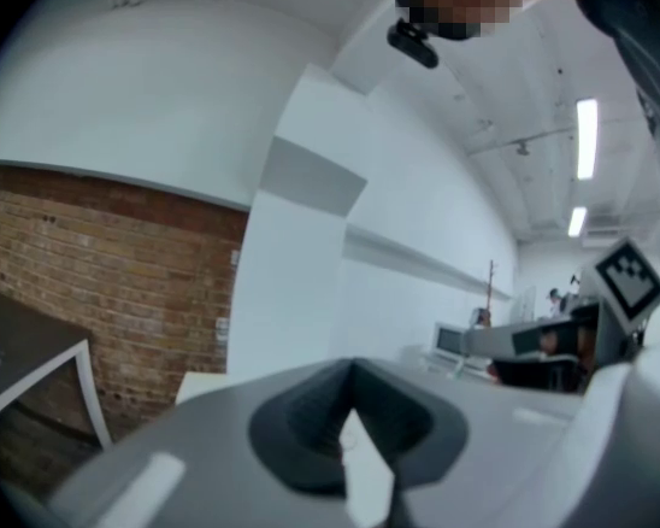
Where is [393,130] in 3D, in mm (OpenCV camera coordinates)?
(450, -1004, 1132)

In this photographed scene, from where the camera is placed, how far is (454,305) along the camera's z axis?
1.690m

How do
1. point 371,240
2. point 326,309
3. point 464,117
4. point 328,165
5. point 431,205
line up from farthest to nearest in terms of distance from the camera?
point 464,117
point 431,205
point 371,240
point 326,309
point 328,165

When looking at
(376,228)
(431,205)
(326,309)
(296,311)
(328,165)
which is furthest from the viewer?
(431,205)

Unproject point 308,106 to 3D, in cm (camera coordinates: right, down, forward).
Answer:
(-9.6, -61.6, 58.7)

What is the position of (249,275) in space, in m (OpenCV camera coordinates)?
(-0.290, 0.040, 0.635)

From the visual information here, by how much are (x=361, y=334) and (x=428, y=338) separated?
2.640 ft

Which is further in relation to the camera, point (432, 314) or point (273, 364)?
point (432, 314)

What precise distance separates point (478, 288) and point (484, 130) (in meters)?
2.074

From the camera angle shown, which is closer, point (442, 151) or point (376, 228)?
point (376, 228)

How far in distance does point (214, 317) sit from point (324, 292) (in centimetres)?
50.3

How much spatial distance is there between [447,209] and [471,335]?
1696 millimetres

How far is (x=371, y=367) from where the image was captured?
92 mm

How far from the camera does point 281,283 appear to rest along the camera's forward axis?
2.251 feet

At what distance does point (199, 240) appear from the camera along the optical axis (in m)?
0.710

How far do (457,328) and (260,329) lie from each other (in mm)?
1182

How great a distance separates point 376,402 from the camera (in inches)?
3.10

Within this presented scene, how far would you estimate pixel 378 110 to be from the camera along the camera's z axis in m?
1.075

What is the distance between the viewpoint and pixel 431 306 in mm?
1462

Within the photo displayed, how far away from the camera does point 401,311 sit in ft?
4.133

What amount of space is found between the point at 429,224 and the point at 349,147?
0.904m

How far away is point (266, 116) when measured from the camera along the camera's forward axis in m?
0.717

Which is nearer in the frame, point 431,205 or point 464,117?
point 431,205
